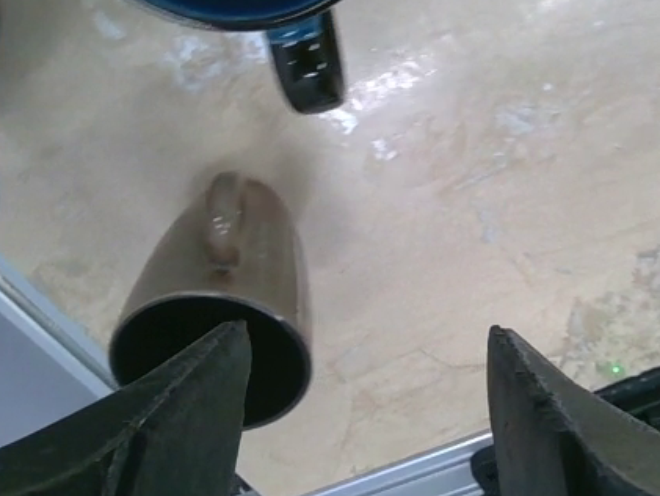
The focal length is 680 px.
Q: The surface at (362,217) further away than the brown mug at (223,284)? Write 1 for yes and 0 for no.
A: 1
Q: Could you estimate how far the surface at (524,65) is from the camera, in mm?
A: It's about 253 millimeters away.
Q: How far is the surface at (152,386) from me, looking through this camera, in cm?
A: The depth is 10.8 centimeters.
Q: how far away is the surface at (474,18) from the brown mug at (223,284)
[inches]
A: I'd say 5.2 inches.
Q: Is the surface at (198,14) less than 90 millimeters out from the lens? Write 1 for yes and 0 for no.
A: 0
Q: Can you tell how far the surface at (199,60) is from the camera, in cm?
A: Approximately 25.8 centimeters.
